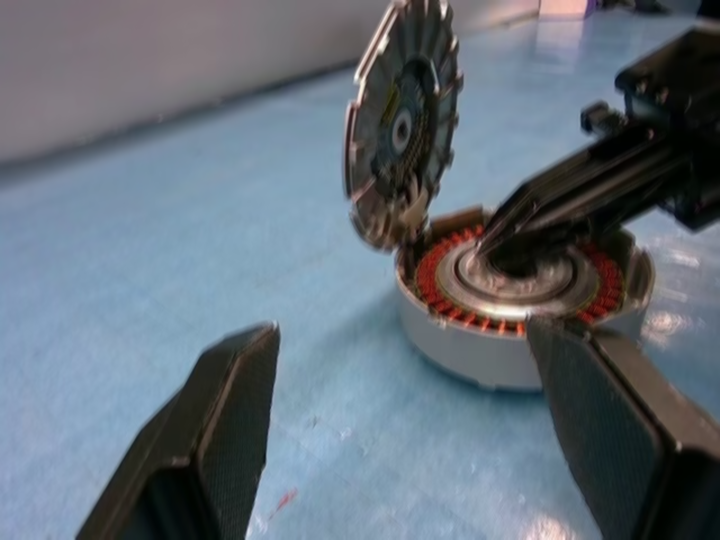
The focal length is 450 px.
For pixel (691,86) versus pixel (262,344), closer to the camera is pixel (262,344).
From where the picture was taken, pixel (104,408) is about 18 centimetres away.
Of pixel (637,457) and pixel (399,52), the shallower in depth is pixel (637,457).
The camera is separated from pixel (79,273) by 27 centimetres.
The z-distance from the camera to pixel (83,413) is 18 centimetres.
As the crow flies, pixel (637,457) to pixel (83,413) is 20 centimetres.
